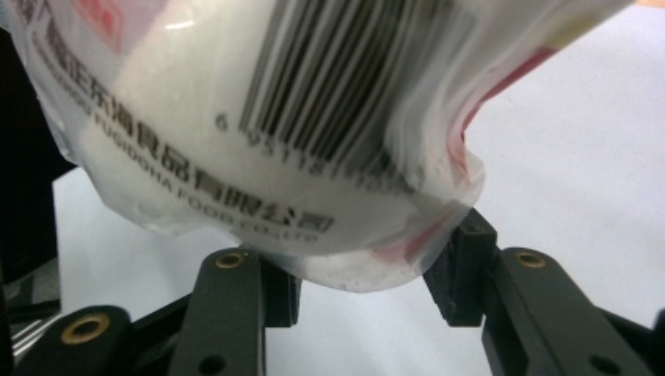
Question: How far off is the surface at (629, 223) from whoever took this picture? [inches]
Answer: around 6.7 inches

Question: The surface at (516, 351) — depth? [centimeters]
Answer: around 6.3 centimeters

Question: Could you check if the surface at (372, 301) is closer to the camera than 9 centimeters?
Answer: no

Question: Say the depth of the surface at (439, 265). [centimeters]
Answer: around 8.5 centimeters

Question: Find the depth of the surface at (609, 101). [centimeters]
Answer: around 22.7 centimeters

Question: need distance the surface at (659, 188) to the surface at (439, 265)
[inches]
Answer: around 6.8 inches

